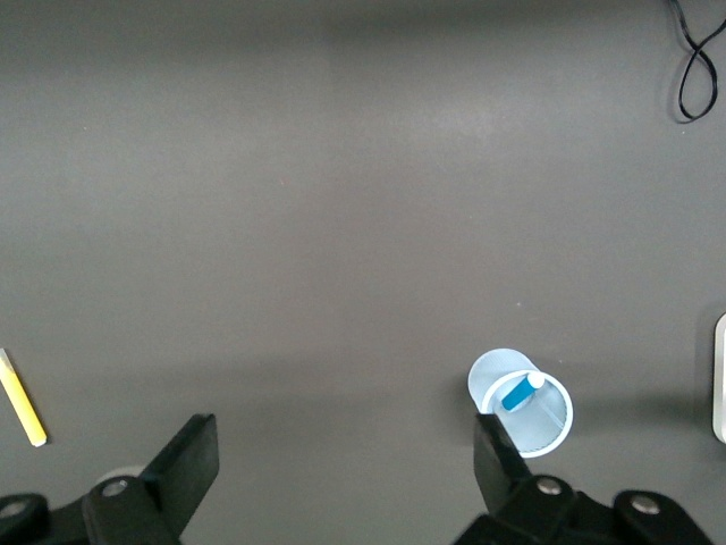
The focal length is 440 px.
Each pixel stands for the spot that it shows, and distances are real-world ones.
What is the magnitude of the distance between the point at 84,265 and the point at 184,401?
0.21 metres

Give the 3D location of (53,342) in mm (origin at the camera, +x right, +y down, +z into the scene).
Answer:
(-393, 86, 547)

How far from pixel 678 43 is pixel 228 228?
1.768ft

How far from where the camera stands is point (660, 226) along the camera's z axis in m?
0.50

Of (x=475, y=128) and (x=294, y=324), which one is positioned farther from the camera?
(x=294, y=324)

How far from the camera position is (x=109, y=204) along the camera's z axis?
52.1 centimetres

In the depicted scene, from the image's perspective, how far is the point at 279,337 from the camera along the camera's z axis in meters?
0.53

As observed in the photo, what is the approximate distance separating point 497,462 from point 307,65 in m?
0.48

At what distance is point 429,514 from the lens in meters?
0.56

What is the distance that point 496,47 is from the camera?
479 mm

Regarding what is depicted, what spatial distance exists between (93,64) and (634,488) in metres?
0.82

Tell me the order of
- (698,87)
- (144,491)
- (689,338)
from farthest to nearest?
(689,338)
(698,87)
(144,491)

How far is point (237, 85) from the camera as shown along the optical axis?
496mm

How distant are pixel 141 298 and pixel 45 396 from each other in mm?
188

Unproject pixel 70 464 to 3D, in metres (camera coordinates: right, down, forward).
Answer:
(-0.386, 0.250, 0.569)

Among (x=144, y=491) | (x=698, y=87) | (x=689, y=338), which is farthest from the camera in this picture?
(x=689, y=338)

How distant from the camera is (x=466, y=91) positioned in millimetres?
486

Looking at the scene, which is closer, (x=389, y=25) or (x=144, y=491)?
(x=144, y=491)

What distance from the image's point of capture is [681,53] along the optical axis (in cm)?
47.1

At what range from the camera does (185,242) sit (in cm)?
52.2

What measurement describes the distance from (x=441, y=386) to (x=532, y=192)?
0.25 meters

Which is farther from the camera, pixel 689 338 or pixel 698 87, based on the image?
pixel 689 338

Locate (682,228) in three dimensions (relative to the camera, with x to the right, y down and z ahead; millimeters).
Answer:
(360, -52, 495)
